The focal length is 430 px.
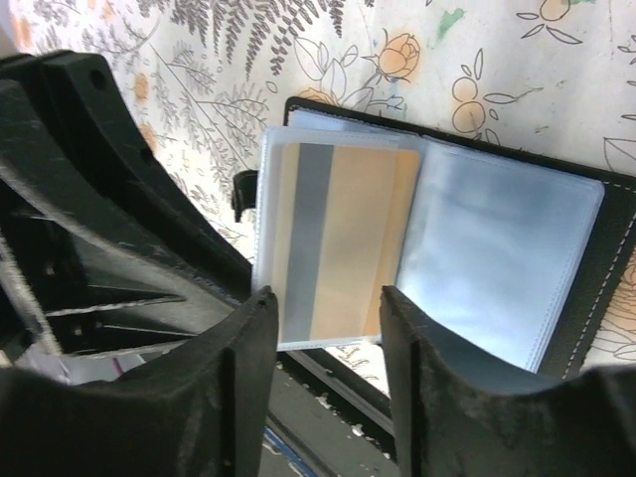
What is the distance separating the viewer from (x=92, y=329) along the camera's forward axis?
0.17 m

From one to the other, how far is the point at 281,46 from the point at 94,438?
20.7 centimetres

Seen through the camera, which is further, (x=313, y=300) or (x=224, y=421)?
(x=313, y=300)

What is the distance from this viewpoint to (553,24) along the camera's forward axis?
132 mm

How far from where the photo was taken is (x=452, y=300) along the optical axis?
16.9cm

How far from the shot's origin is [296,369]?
266mm

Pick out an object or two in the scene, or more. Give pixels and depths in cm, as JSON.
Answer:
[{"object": "orange-yellow card", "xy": [344, 243], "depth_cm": 16.9}]

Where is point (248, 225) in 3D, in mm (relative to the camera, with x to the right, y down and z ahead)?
(-42, -8, 263)

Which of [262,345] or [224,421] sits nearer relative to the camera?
[224,421]

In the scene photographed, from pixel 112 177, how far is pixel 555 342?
0.17 metres

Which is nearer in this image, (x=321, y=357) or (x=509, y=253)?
(x=509, y=253)

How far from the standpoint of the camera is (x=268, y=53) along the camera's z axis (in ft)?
0.72

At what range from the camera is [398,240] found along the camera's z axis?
17.8 centimetres

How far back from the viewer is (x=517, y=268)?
14.8 centimetres

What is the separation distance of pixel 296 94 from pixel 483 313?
0.13 metres

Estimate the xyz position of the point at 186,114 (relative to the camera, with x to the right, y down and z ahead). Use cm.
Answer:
(-8.6, -8.1, 28.3)

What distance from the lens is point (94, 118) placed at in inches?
6.12

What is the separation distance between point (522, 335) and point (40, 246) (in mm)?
171
